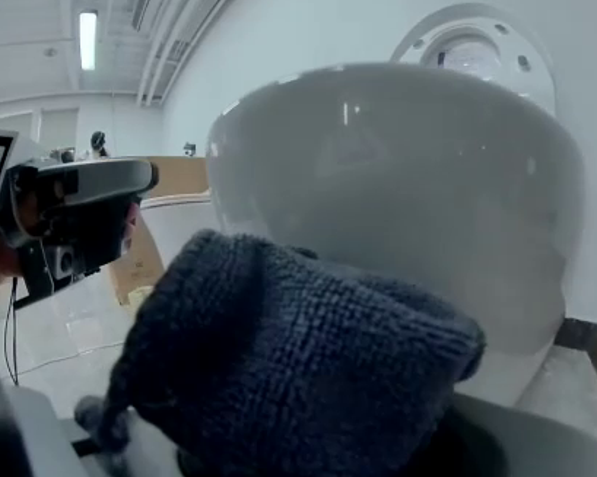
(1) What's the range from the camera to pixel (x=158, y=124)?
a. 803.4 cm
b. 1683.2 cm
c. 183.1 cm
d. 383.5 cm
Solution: d.
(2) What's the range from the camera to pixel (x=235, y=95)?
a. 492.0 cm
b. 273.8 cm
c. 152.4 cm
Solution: c.
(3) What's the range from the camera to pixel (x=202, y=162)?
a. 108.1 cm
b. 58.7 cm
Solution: a.
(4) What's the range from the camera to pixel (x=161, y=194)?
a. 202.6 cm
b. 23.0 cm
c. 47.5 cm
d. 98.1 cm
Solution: d.
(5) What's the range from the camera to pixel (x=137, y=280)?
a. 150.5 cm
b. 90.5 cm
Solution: b.
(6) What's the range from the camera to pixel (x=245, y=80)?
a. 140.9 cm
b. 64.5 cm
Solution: a.
